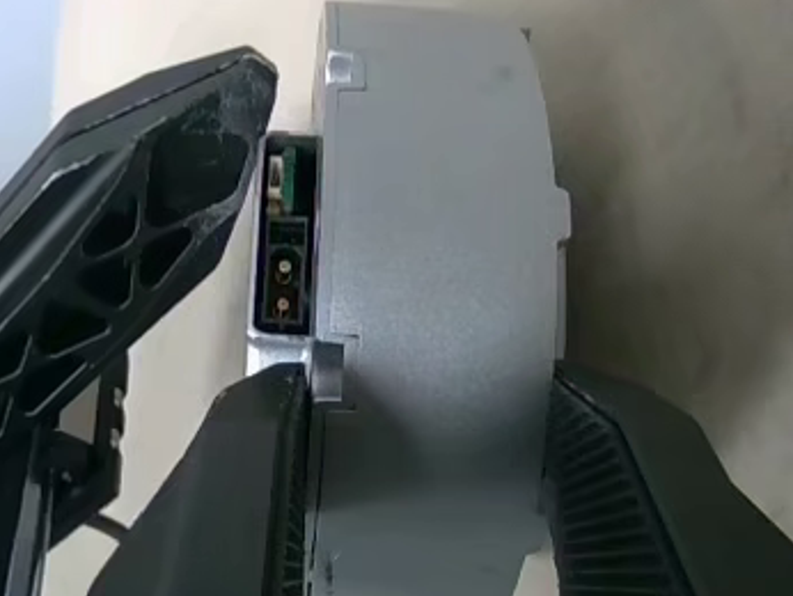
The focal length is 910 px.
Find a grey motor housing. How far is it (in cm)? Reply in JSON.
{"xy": [432, 308], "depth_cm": 9.0}
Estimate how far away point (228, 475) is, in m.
0.072
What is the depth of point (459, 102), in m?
0.099
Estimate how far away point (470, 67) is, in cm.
10.1
